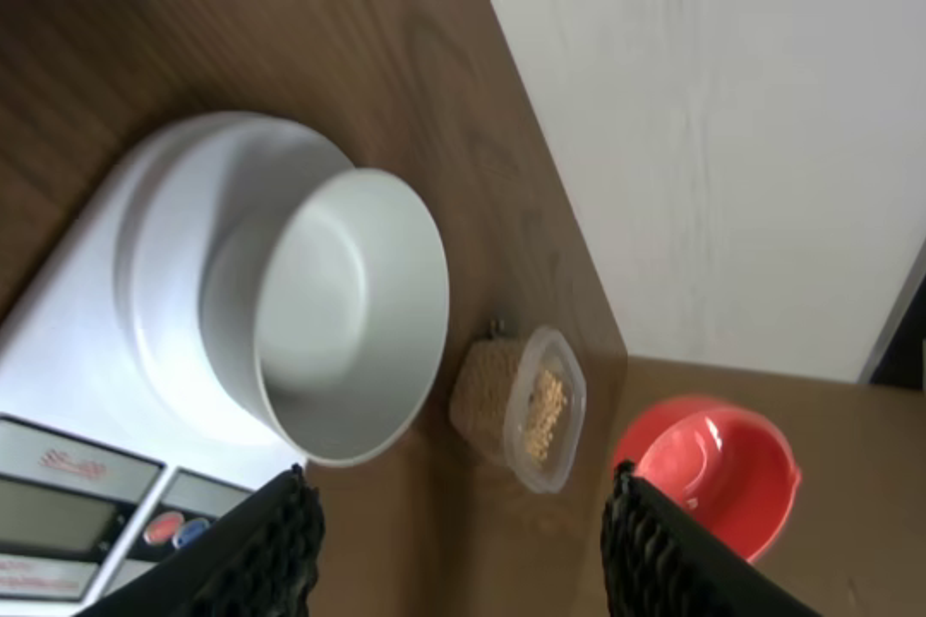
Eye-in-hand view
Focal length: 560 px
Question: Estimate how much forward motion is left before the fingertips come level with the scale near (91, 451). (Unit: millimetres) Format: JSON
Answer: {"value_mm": 86}

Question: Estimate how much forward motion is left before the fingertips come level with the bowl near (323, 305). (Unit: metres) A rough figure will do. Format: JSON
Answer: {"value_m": 0.17}

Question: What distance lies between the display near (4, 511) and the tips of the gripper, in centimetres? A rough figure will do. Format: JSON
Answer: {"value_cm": 18}

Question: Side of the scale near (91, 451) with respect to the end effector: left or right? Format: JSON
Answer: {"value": "left"}

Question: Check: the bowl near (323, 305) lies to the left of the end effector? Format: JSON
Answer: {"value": true}

